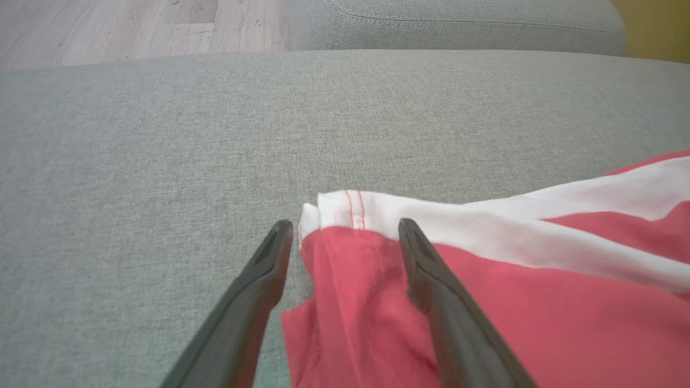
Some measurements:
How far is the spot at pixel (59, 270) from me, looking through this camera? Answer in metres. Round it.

Roughly 0.12 m.

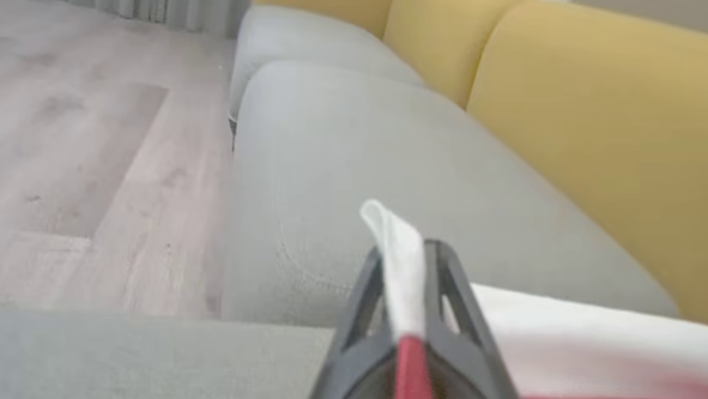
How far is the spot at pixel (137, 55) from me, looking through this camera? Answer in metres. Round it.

Roughly 2.61 m.

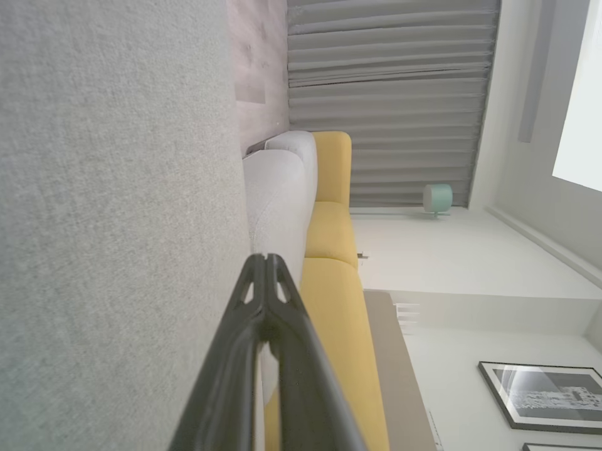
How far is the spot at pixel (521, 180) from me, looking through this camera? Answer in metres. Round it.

Roughly 3.24 m.

